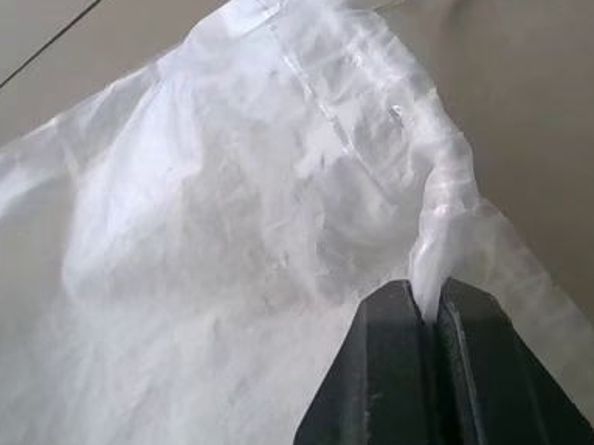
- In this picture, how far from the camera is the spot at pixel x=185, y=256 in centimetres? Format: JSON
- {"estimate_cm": 12.3}
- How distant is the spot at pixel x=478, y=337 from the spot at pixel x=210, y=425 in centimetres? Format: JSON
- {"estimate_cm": 5.4}
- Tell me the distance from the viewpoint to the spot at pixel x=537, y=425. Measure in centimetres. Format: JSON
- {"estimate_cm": 5.8}
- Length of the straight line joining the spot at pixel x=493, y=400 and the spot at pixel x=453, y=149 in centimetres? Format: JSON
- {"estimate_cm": 4.3}
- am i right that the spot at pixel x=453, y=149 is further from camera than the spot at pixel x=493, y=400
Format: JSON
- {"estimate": true}
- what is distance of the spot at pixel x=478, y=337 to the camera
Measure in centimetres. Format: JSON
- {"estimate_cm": 6.9}
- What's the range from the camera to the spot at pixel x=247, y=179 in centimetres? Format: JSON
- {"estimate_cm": 12.7}
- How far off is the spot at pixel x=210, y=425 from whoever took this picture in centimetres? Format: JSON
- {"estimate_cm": 10.4}
